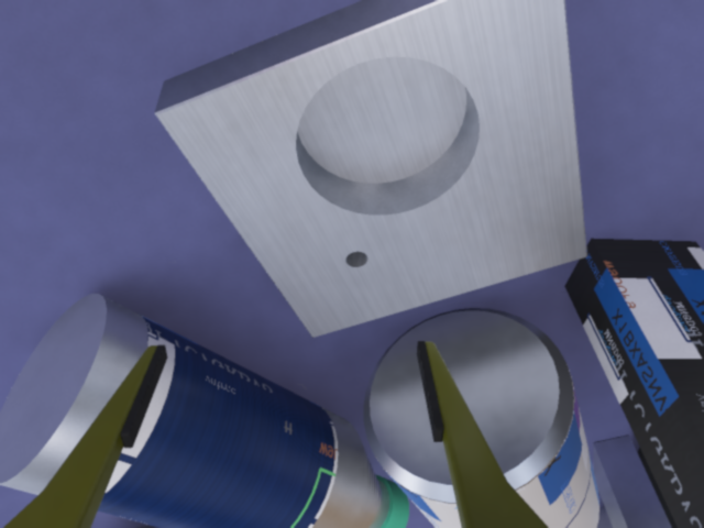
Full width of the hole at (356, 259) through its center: 0.007 meters
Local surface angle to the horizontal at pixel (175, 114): 1 degree
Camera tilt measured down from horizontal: 44 degrees
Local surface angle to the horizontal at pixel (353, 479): 70 degrees
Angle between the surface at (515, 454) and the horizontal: 90 degrees
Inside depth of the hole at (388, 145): 0.015 meters
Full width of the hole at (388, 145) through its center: 0.048 meters
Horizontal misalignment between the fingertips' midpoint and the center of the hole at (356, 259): 0.025 meters
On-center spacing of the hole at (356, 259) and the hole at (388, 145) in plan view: 0.042 meters
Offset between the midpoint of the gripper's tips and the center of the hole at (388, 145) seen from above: 0.037 meters
